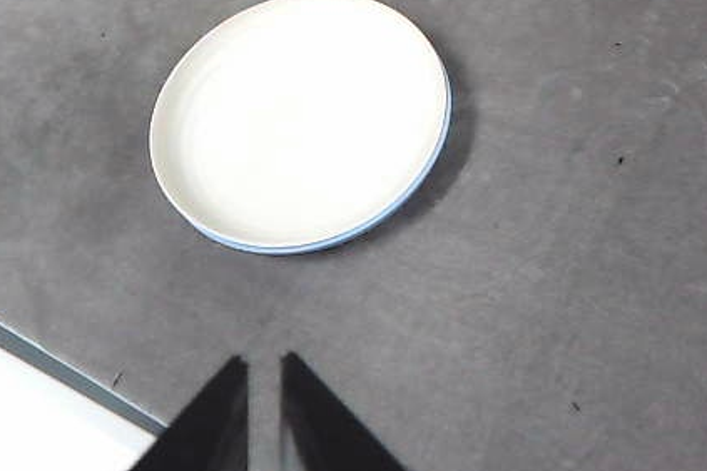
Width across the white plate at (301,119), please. about 20.0 centimetres
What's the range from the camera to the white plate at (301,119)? about 52.1 centimetres
